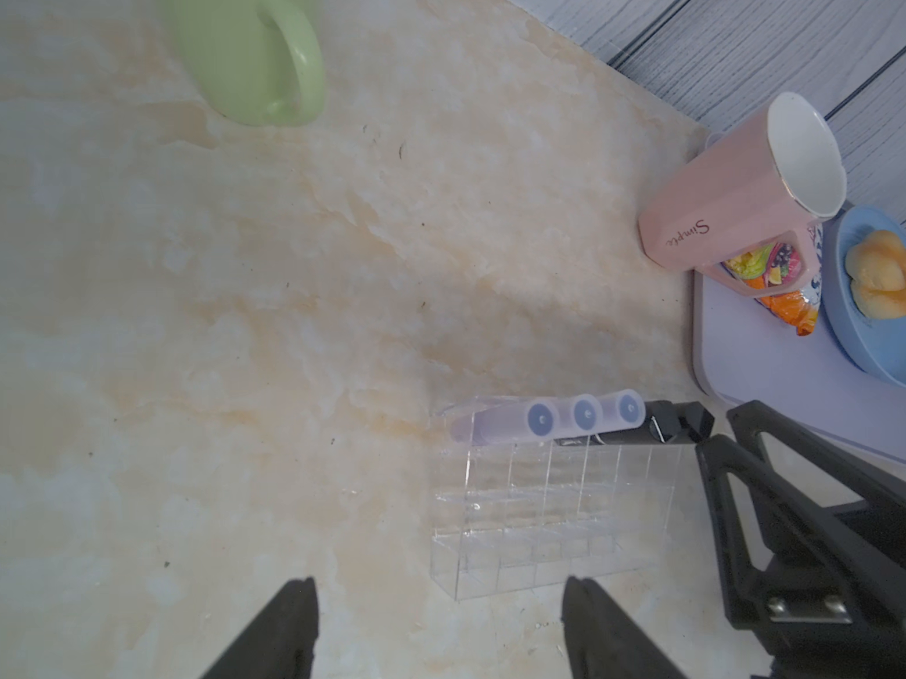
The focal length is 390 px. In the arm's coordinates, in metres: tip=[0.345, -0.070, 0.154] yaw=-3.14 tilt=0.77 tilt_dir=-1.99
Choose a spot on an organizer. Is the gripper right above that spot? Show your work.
Organizer: at (539, 530)
Spot straight below the gripper: (339, 517)
Gap right in the image ~ 0.133 m
Gap up in the image ~ -0.013 m
Image right, in the arm's axes = (cos(yaw), sin(yaw)) = (cos(-3.14), sin(-3.14)) = (-1.000, -0.002)
Image up, in the arm's axes = (-sin(yaw), cos(yaw)) = (0.002, -1.000)
Move = gap right * image right + gap up * image up = 0.133 * (-1.000, -0.002) + (-0.013) * (0.002, -1.000) = (-0.133, 0.013) m
Goal = tip + move = (0.345, -0.070) + (-0.133, 0.013) = (0.212, -0.057) m
Length of the move = sqrt((-0.133)**2 + 0.013**2) = 0.134 m
Lined up (within 0.02 m)? 0.134 >= 0.02, so no
